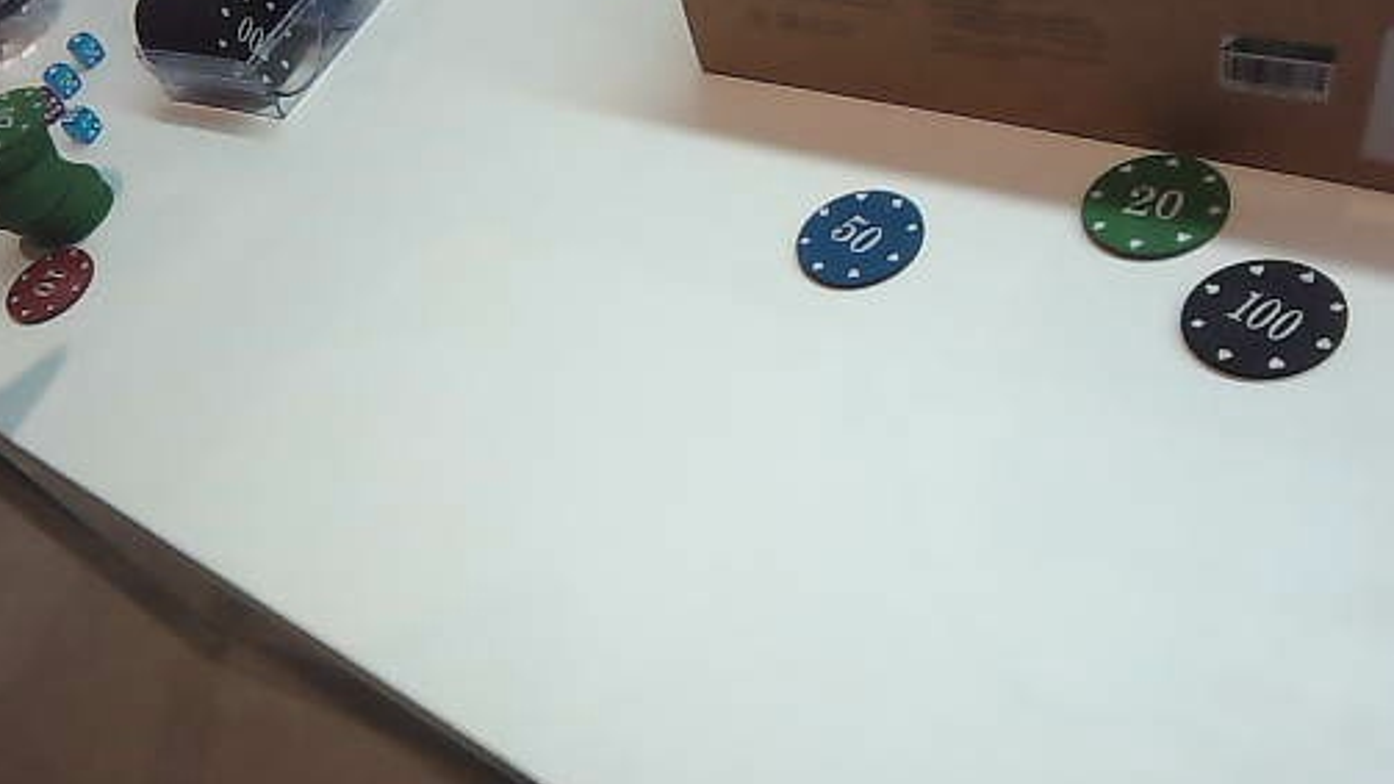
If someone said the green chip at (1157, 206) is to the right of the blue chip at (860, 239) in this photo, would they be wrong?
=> no
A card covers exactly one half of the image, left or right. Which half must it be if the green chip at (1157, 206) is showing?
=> left
